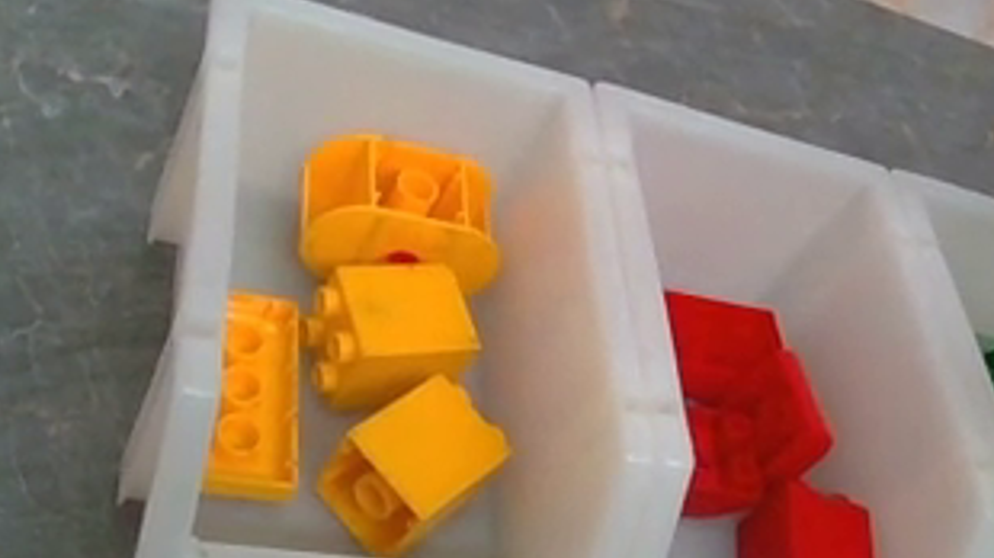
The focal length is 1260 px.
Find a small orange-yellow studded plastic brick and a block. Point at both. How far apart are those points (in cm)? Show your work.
Small orange-yellow studded plastic brick: at (254, 405), depth ≈ 35.1 cm
Block: at (405, 469), depth ≈ 34.1 cm
Difference in the image plane ≈ 4.6 cm
Depth difference = 35.1 - 34.1 = 1.0 cm
Distance = √(difference in the image plane² + depth difference²) = √(4.6² + 1.0²) = 4.7 cm
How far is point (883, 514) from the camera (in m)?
0.408
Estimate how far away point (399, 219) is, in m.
0.382
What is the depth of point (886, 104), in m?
0.646
